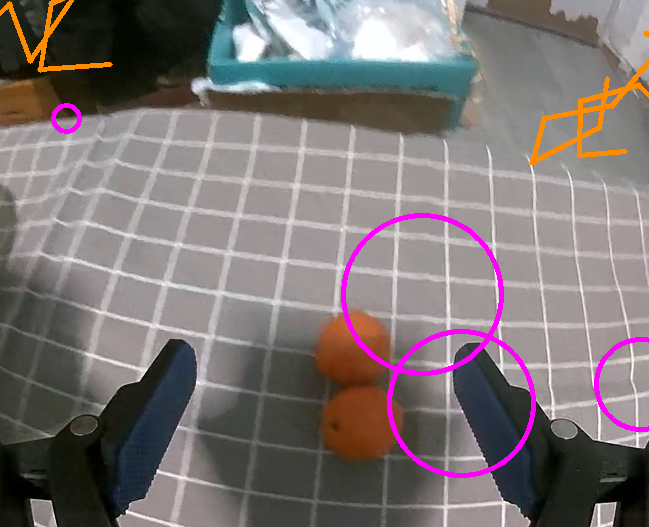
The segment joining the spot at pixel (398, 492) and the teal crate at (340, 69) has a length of 0.442 meters.
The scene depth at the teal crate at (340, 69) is 0.439 meters.
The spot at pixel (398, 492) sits 0.207 meters from the camera.
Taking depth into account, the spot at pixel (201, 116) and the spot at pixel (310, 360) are 0.232 meters apart.
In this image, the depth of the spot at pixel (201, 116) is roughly 0.326 meters.
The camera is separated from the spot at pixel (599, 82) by 1.109 meters.
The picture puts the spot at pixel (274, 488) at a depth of 0.208 meters.
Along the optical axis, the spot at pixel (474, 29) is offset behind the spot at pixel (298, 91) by 0.741 meters.
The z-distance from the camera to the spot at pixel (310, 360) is 0.254 meters.
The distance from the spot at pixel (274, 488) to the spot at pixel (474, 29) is 1.535 meters.
